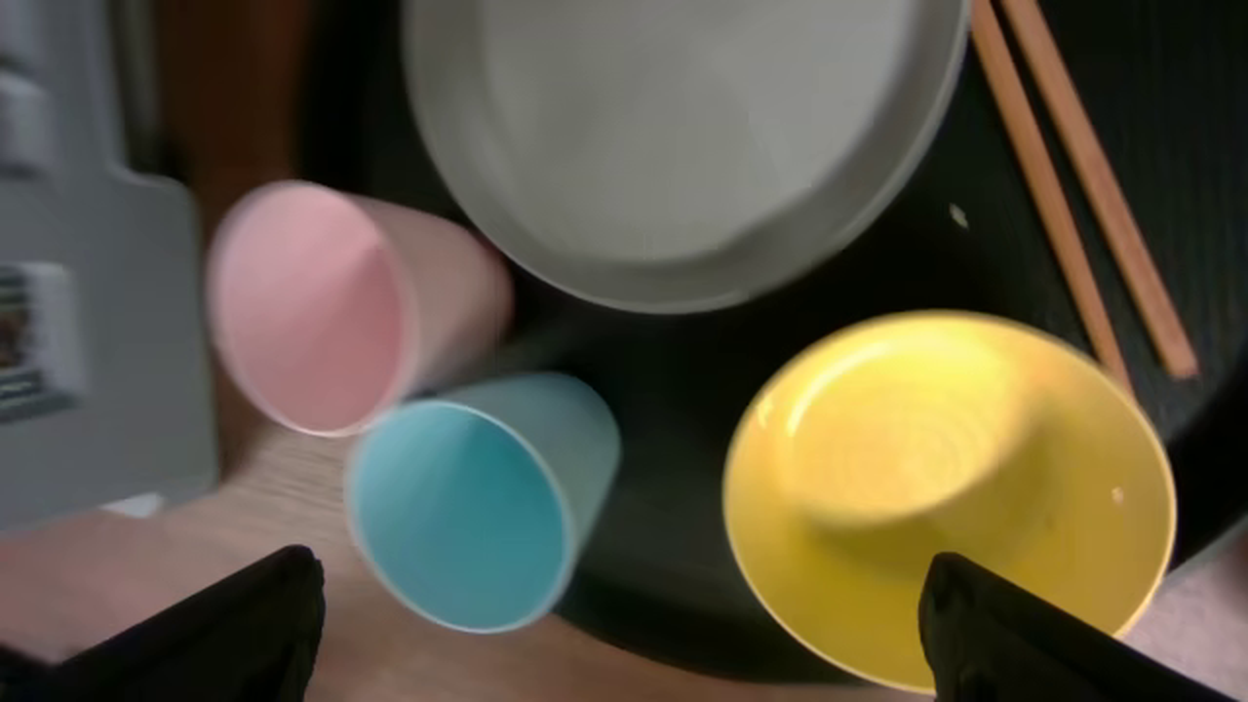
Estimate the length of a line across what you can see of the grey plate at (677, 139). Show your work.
Physical size ≈ 16.8 cm
Edge pixels: (433, 156), (921, 156)
Apparent size = 921 - 433 = 488 px
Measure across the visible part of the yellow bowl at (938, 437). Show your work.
Physical size ≈ 11.8 cm
Edge pixels: (735, 557), (1151, 430)
Apparent size = √((1151 - 735)² + (557 - 430)²) = 435 px
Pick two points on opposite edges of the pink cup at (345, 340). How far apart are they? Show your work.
Physical size ≈ 7.3 cm
Edge pixels: (321, 434), (381, 204)
Apparent size = √((381 - 321)² + (434 - 204)²) = 238 px
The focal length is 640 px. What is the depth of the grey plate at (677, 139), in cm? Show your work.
Depth = focal length · physical size / apparent size = 640 · 16.8 / 488 = 22.0 cm
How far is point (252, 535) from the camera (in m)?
0.35
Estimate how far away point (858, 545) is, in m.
0.23
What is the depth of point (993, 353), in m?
0.19
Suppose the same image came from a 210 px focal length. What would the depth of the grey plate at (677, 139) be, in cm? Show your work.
Depth = focal length · physical size / apparent size = 210 · 16.8 / 488 = 7.2 cm
